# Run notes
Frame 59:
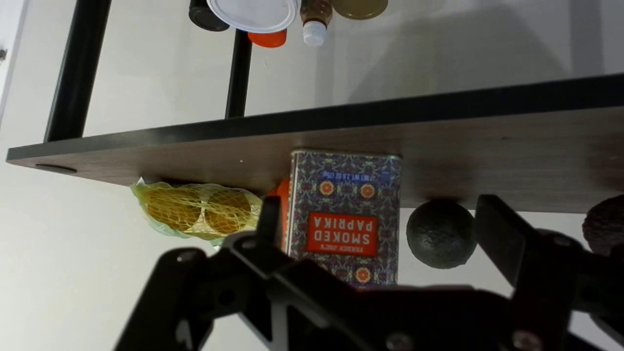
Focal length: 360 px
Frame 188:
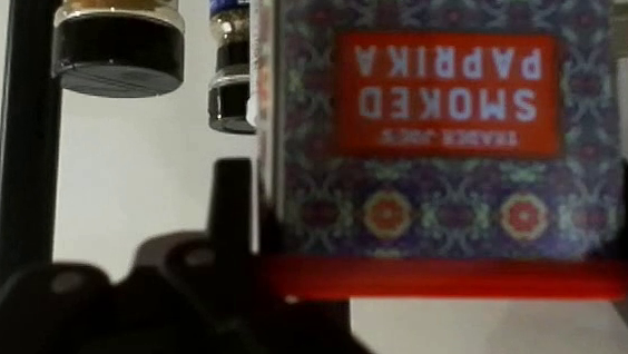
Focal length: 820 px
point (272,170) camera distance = 13.7 cm
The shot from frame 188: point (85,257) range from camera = 98.0 cm
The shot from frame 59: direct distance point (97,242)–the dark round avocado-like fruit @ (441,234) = 89.8 cm
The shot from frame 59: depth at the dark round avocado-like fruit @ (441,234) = 32.0 cm
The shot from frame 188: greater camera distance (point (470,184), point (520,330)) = point (520,330)
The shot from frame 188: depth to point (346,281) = 13.3 cm
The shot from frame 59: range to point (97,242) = 91.2 cm
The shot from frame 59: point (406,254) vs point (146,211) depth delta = 19.9 cm
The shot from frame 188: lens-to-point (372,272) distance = 13.4 cm
